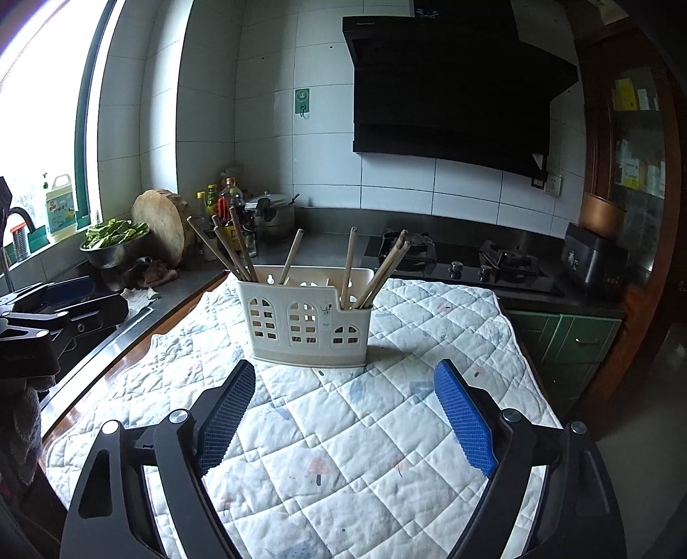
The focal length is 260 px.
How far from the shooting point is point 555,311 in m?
0.67

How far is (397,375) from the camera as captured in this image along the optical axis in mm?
396

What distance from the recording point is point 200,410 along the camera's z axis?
7.4 cm

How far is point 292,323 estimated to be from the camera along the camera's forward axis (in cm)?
37.7

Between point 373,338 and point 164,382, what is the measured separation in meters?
0.38

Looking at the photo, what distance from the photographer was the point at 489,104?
0.77 m

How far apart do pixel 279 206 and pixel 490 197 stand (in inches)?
37.37

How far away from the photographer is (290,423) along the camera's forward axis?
1.016 feet

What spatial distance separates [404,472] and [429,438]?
0.06 meters

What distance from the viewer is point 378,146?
0.98 meters

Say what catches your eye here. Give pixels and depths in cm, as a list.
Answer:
- cream plastic utensil holder (307,324): 37.7 cm
- white quilted cloth (343,451): 27.6 cm

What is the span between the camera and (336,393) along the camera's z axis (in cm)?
36.3

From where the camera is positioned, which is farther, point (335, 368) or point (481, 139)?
point (481, 139)

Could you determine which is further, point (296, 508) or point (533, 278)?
point (533, 278)

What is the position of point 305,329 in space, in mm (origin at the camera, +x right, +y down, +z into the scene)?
(-53, 53, 382)

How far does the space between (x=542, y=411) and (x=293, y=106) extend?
1.39 meters

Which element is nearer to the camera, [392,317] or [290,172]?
[392,317]

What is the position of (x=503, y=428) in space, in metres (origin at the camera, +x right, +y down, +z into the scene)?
(0.052, 0.044, 0.066)
